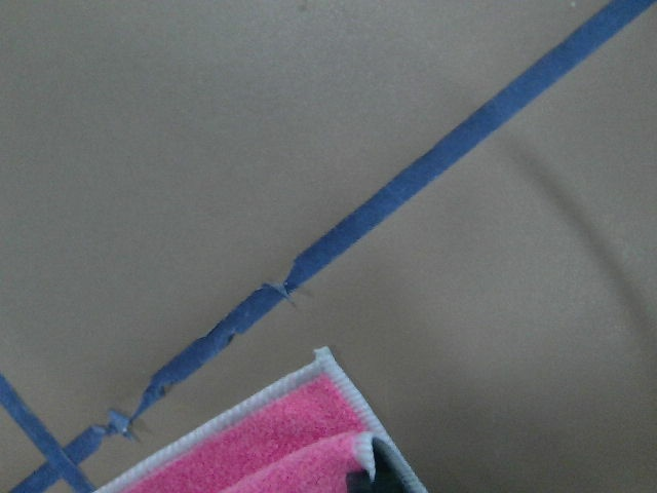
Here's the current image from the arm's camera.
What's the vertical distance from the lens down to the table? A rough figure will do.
approximately 0.18 meters

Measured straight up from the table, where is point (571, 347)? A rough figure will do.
approximately 0.00 meters

